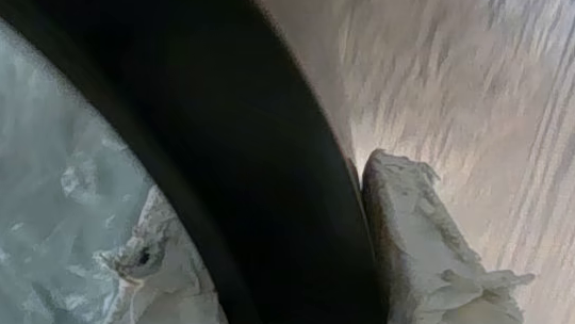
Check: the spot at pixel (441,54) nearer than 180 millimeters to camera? No
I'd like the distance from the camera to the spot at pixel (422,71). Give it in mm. 424
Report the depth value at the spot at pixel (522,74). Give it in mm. 426
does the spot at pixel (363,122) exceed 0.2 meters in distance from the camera Yes
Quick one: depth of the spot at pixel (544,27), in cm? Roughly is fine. 41
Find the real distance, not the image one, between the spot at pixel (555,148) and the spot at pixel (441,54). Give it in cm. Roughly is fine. 10
